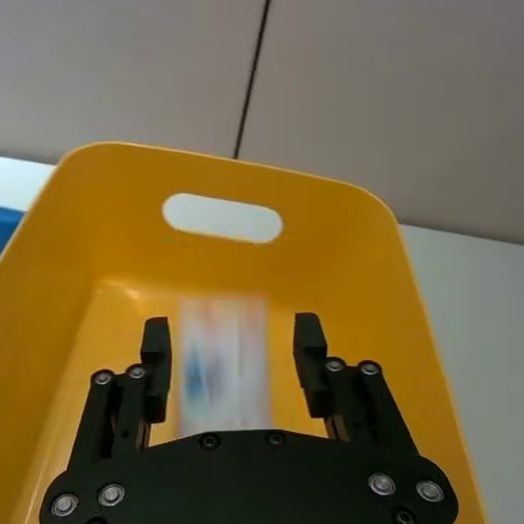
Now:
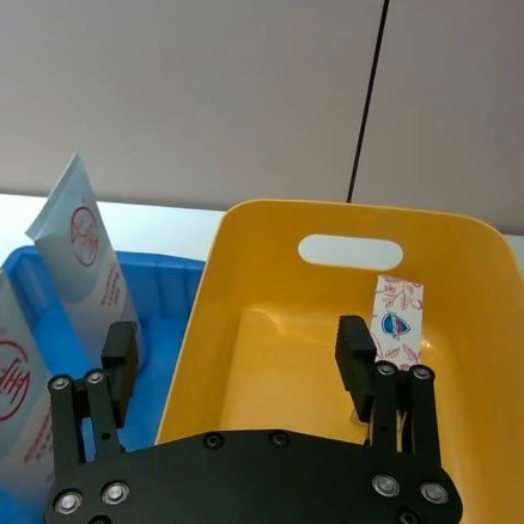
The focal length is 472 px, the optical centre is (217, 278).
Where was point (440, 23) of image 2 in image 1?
out of view
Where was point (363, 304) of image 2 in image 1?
[235, 282]
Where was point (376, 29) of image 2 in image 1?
out of view
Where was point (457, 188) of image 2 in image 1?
[346, 168]
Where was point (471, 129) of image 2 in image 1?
[365, 102]
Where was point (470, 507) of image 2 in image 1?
hidden
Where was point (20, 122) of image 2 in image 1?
out of view
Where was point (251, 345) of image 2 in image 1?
[102, 325]
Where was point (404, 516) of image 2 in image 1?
on the gripper
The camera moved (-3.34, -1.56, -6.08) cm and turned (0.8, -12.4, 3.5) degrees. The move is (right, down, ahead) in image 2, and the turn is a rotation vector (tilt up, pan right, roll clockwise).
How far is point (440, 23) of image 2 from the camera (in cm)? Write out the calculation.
Same point in image 1: out of view, so can't triangulate
Depth ~ 35.4 cm
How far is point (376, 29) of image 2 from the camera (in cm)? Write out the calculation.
Same point in image 1: out of view, so can't triangulate
Depth ~ 36.6 cm
